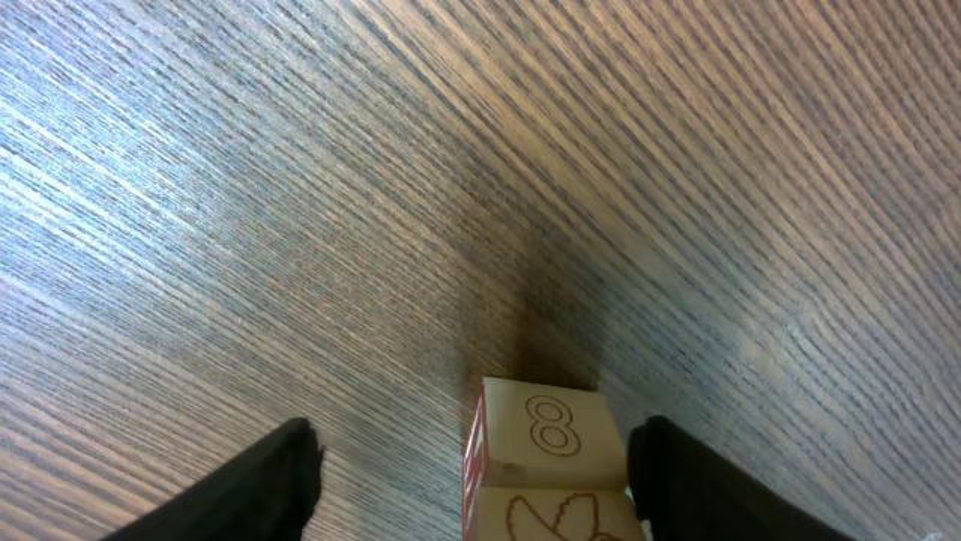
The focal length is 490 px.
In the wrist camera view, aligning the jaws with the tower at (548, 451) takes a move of 0.015 metres right and 0.006 metres down.
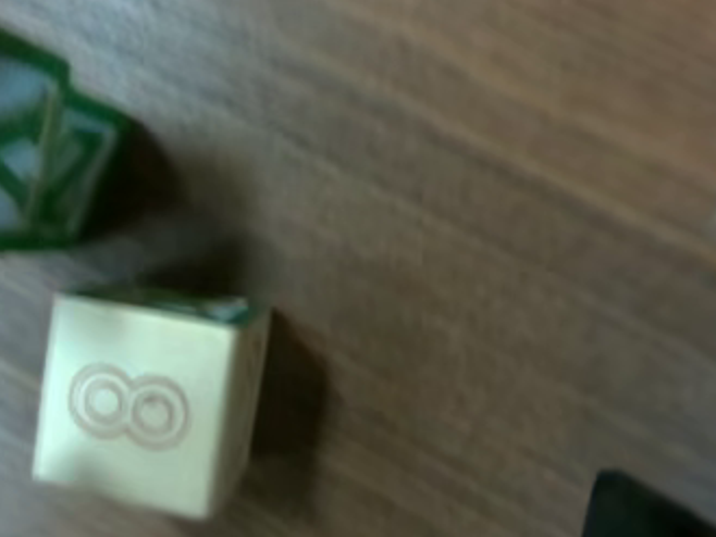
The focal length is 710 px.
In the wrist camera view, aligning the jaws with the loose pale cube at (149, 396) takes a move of 0.019 metres left and 0.007 metres up.
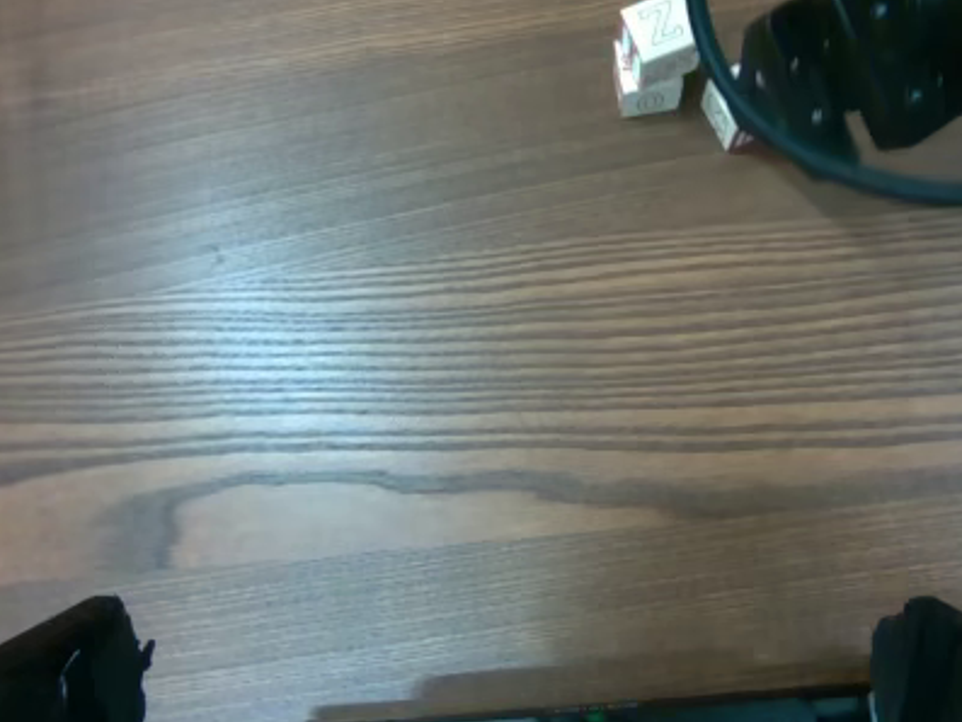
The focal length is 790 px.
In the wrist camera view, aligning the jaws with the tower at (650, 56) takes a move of 0.059 metres right and 0.039 metres up.
